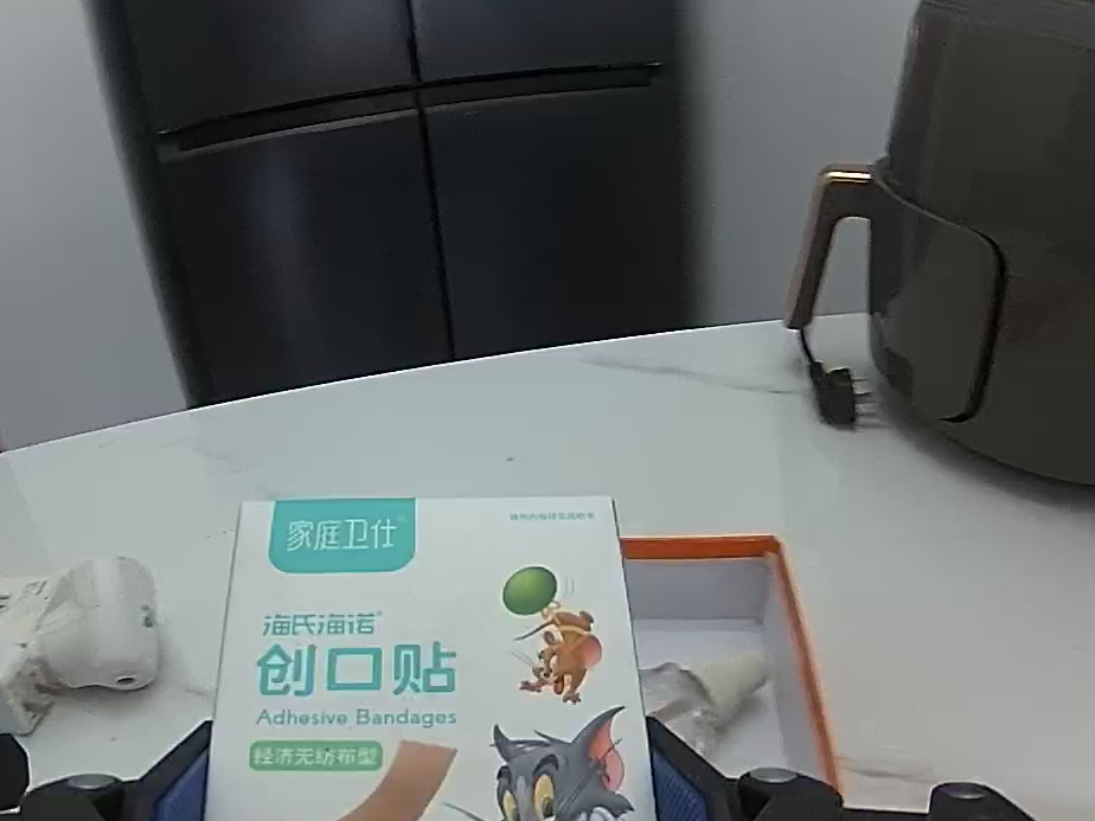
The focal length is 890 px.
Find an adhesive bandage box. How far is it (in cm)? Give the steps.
Position in the image: (428, 757)
Endpoints: (211, 750), (646, 744)
Apparent size = √((646 - 211)² + (750 - 744)²) = 435 px
Physical size ≈ 5.9 cm
Distance = focal length × physical size / apparent size = 890 × 5.9 / 435 = 12.1 cm
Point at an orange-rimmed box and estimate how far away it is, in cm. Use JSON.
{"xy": [704, 596], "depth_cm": 38.8}
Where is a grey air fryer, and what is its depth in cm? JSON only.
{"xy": [1054, 206], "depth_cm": 34.3}
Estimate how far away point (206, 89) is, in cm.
114.0
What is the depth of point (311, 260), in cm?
130.6
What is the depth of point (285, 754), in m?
0.116
